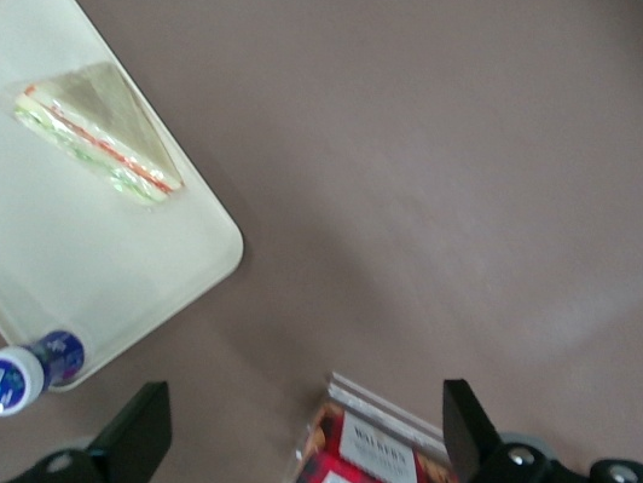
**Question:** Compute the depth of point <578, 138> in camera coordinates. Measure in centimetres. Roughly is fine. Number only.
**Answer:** 44

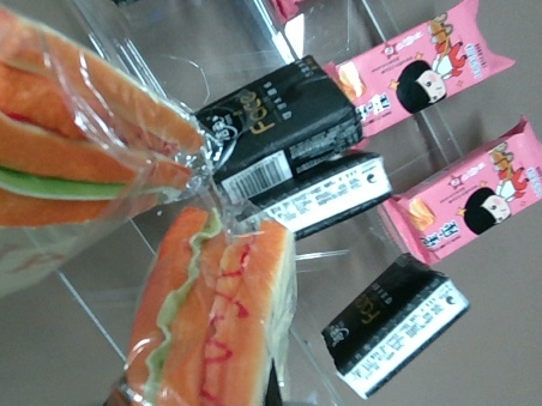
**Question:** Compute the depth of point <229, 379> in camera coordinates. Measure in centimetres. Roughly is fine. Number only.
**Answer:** 11

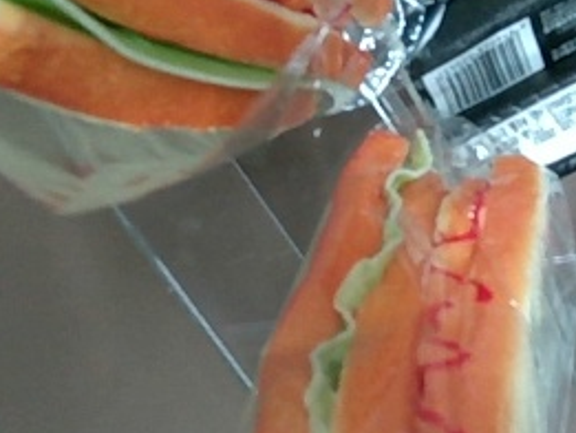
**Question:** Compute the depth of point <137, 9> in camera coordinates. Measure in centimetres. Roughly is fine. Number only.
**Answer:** 13

